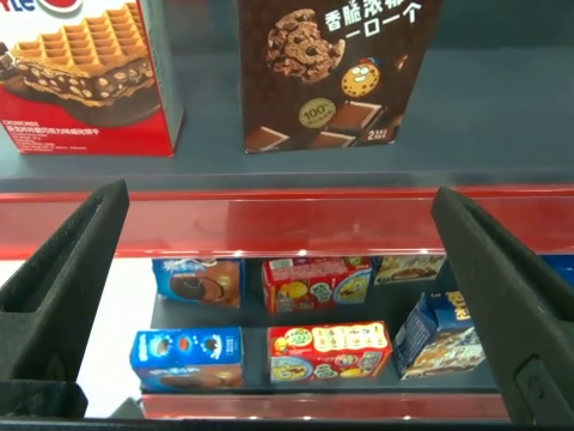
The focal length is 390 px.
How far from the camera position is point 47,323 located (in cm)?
7.2

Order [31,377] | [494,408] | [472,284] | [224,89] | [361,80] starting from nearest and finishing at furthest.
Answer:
[31,377] < [472,284] < [361,80] < [224,89] < [494,408]

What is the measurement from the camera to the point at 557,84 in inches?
10.77

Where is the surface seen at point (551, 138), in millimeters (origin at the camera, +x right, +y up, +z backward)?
(150, 44, -239)

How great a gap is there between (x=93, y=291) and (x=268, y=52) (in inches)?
4.80

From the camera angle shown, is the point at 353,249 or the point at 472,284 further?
the point at 353,249

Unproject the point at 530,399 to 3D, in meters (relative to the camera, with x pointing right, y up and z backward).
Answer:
(0.050, -0.038, -0.085)

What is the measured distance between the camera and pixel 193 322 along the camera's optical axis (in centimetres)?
52.7

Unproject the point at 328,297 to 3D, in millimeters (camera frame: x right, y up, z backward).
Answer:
(54, -110, -534)

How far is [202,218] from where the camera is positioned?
0.205 m

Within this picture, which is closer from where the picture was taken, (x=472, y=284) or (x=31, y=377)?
(x=31, y=377)

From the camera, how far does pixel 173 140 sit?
0.215 metres

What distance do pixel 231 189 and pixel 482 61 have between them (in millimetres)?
204

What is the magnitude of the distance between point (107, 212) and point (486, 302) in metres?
0.101

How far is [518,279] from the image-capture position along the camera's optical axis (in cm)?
9.2

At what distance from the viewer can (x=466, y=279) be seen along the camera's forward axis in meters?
0.111

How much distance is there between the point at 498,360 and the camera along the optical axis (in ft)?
0.318

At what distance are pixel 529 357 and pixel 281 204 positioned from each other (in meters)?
0.134

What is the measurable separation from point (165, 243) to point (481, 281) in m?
0.158

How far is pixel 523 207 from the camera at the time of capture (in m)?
0.217

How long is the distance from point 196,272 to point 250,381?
153 mm

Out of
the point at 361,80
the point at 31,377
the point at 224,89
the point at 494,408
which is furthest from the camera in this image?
the point at 494,408
